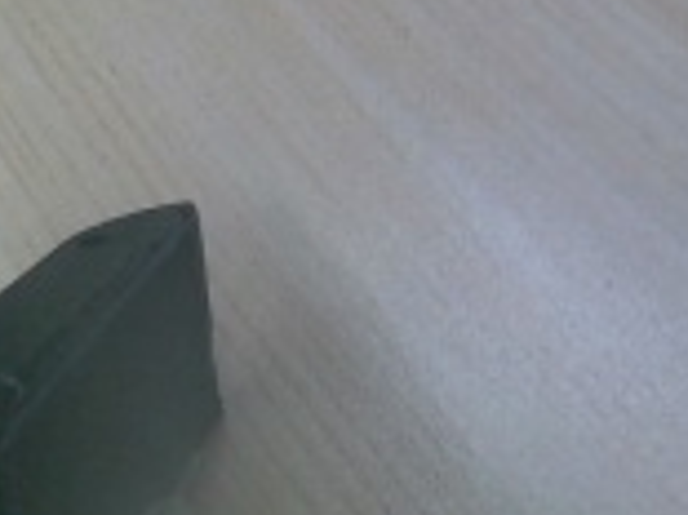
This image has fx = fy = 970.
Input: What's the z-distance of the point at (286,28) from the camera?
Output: 12.5 centimeters
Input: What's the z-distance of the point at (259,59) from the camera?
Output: 12.4 centimeters
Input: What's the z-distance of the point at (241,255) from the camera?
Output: 11.3 centimeters
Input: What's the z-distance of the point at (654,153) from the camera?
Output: 10.9 centimeters
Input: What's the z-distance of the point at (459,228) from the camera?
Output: 10.9 centimeters
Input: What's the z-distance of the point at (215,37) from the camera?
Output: 12.7 centimeters
